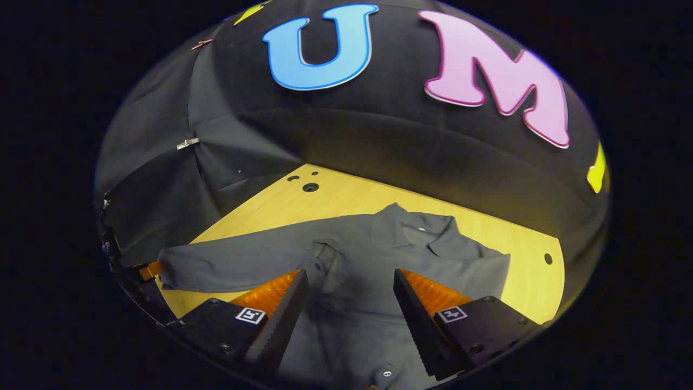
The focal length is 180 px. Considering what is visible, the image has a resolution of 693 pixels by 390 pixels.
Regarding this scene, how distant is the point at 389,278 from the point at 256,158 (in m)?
0.628

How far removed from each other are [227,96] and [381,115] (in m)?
0.587

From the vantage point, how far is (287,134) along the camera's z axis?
1.690ft

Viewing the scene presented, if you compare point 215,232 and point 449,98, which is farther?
point 215,232

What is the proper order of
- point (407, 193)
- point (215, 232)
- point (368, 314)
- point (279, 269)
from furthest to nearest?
1. point (407, 193)
2. point (215, 232)
3. point (279, 269)
4. point (368, 314)

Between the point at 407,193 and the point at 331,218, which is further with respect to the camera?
the point at 407,193

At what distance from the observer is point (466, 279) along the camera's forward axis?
23.7cm

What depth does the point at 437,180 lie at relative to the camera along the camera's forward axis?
0.412 meters

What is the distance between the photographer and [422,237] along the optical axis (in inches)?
13.29

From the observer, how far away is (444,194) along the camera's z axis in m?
0.435

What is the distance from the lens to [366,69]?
0.252 metres

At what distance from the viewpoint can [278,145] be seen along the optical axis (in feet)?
1.900

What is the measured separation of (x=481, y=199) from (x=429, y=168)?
0.621 feet

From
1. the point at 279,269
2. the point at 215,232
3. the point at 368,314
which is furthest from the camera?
the point at 215,232

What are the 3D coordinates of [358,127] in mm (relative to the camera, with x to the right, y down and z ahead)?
(27, -199, 390)

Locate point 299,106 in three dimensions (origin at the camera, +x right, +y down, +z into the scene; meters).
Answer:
(-0.133, -0.289, 0.398)

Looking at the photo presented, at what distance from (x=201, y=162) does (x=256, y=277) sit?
0.580 m

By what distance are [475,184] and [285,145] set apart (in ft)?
2.014

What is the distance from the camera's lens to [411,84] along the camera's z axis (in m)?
0.245

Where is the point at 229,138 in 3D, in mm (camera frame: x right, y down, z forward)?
(-446, -260, 508)

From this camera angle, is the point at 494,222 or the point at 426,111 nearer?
the point at 426,111

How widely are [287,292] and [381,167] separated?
17.19 inches

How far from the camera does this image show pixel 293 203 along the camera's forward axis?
1.494ft
